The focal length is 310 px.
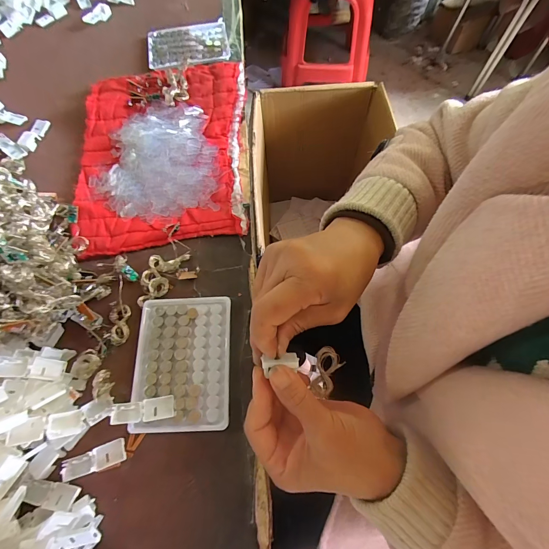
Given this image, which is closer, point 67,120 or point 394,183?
point 394,183

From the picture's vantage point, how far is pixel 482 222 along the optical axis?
194 mm

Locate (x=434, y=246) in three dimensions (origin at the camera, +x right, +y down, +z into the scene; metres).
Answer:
(0.121, -0.021, 0.233)

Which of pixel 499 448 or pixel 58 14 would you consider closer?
pixel 499 448

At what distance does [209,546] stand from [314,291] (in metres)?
0.251

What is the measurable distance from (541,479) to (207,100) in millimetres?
528

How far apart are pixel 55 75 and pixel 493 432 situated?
2.428ft

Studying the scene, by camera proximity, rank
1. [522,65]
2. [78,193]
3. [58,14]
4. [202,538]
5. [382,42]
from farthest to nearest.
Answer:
[382,42] → [522,65] → [58,14] → [78,193] → [202,538]

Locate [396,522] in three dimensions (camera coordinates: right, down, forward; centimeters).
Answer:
(8.5, 17.2, 21.3)

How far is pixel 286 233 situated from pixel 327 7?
1.085 metres

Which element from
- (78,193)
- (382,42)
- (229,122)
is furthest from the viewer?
(382,42)

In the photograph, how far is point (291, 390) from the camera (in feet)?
0.711

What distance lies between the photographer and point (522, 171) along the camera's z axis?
188mm

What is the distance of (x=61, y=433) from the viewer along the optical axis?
273mm

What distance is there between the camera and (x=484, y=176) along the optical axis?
0.665 ft

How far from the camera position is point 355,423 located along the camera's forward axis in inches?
8.64

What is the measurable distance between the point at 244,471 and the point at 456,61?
1.958m

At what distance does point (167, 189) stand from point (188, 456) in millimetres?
304

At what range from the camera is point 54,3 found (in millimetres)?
569

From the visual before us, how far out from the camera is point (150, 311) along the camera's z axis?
13.29 inches

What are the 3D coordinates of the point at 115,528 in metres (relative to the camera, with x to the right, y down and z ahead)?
(-0.139, 0.221, 0.268)

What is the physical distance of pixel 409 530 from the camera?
0.212 meters
